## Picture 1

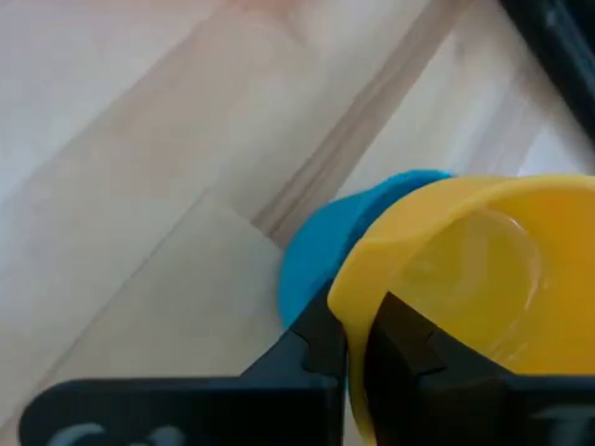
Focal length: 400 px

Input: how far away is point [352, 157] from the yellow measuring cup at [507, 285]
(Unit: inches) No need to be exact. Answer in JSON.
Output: {"estimate_in": 4}
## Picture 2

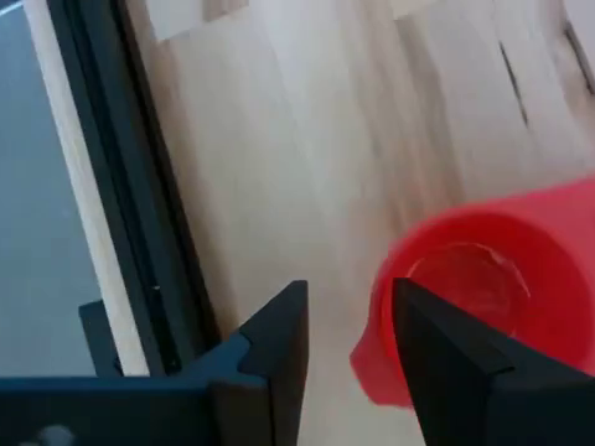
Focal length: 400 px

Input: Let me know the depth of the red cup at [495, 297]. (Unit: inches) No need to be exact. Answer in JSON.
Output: {"estimate_in": 5}
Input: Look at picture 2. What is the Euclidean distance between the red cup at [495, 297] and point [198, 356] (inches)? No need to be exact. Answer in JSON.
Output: {"estimate_in": 4}
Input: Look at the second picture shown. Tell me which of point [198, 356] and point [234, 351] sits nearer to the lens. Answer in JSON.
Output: {"estimate": "point [234, 351]"}
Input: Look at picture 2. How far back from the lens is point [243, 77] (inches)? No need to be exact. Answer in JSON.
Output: {"estimate_in": 6}
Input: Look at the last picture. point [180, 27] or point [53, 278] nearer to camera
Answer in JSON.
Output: {"estimate": "point [180, 27]"}
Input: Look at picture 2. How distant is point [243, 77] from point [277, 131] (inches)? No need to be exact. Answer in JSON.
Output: {"estimate_in": 1}
